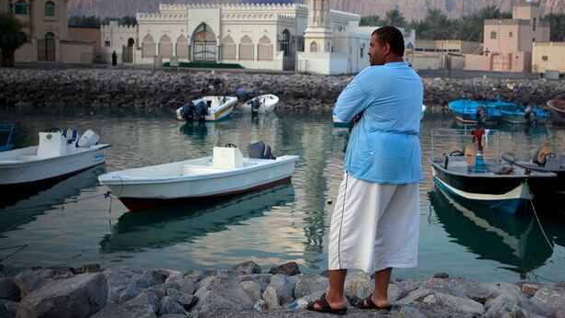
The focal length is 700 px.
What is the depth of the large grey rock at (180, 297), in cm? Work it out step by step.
Opposite edges: (168, 288), (193, 305)
Real size ≈ 35.0 cm
Apparent size = sqrt((193 - 168)^2 + (305 - 288)^2) = 30 px
Distance from the camera = focal length * real size / apparent size = 700 * 35.0 / 30 = 816.7 cm
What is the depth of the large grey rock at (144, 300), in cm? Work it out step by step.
Opposite edges: (125, 301), (158, 310)
Real size ≈ 35.0 cm
Apparent size = sqrt((158 - 125)^2 + (310 - 301)^2) = 34 px
Distance from the camera = focal length * real size / apparent size = 700 * 35.0 / 34 = 720.6 cm
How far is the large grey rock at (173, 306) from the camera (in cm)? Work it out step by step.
Opposite edges: (158, 311), (186, 311)
Real size ≈ 28.5 cm
Apparent size = 186 - 158 = 28 px
Distance from the camera = focal length * real size / apparent size = 700 * 28.5 / 28 = 712.5 cm
